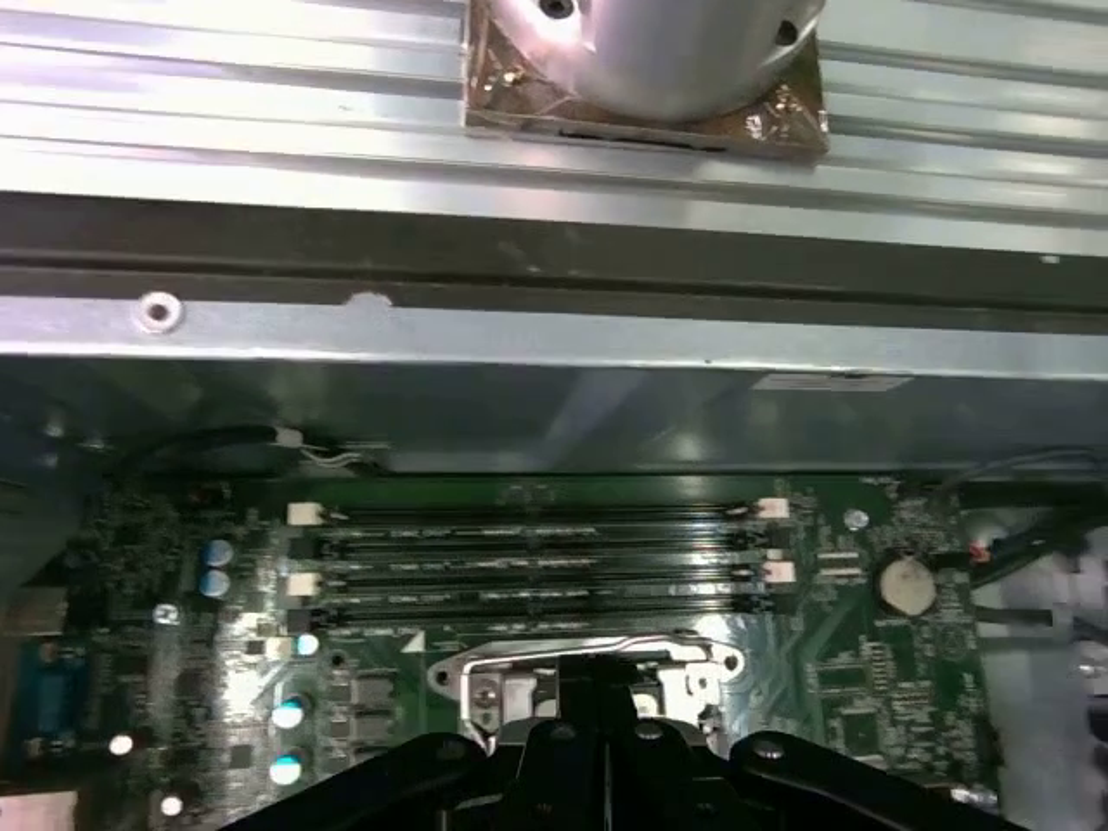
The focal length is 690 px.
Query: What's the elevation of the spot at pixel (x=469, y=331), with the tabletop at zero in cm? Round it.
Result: 17 cm
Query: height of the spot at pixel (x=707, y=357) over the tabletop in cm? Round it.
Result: 17 cm
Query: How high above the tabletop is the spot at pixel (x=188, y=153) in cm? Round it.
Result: 0 cm
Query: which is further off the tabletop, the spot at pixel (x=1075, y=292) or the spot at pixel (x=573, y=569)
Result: the spot at pixel (x=1075, y=292)
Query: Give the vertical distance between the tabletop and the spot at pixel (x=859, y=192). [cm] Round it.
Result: 0 cm
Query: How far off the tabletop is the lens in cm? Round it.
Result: 25 cm
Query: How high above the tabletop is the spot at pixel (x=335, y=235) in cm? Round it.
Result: 17 cm
